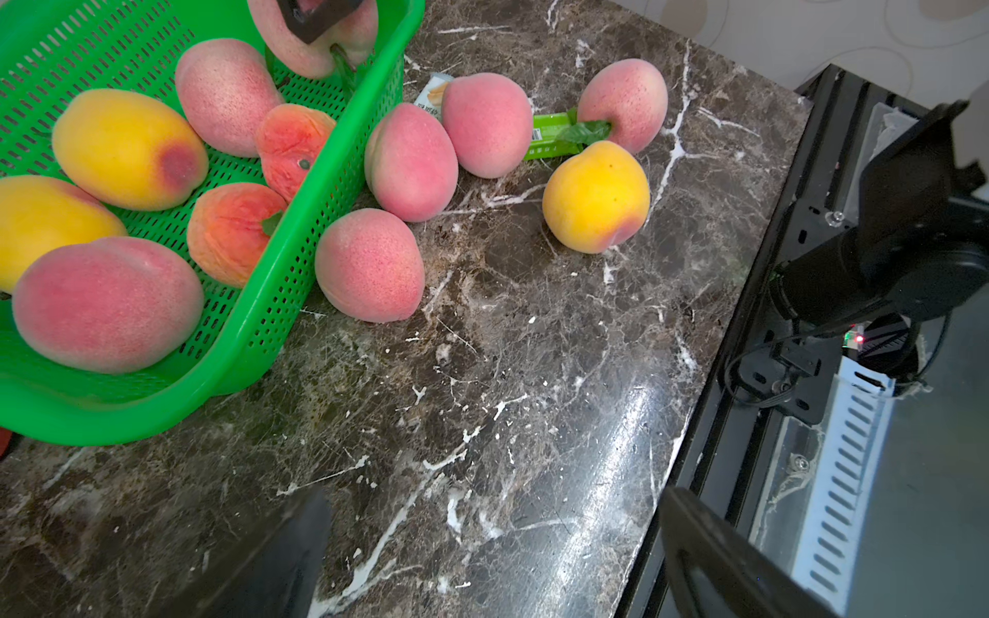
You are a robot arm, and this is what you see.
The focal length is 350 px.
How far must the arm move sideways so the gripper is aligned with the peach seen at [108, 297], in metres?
Laterally, the peach seen at [108, 297] lies away from the gripper tips by 0.22 metres left.
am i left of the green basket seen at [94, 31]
no
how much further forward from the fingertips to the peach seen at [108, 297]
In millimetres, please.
Along where the gripper points, the separation between its tips and the peach seen at [108, 297] is 116 millimetres.
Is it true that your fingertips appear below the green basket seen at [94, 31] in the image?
Yes.
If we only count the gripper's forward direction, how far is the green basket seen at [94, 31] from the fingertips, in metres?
Only counting the approach direction, the green basket seen at [94, 31] is forward of the fingertip plane by 0.27 metres.
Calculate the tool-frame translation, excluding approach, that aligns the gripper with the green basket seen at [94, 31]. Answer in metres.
In the gripper frame, pointing the fingers straight at the green basket seen at [94, 31] calls for a shift of 0.31 metres left and 0.15 metres up.
